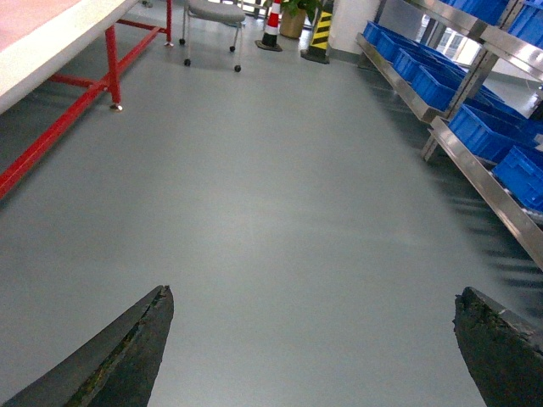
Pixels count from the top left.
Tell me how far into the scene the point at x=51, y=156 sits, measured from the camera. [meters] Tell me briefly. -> It's 1.68 m away.
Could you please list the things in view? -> There are blue bins on metal shelves, a red-framed table, a chair on casters, two striped cones or posts, a potted plant, and two dark gripper fingers.
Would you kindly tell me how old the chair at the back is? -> I'm afraid I can't tell the chair's age from a photo.
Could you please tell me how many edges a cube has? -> Twelve edges.
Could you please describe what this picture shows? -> It shows a smooth grey floor in an indoor work area, with a red-framed table on the left, metal shelving holding blue bins on the right, and two dark gripper fingers at the bottom.
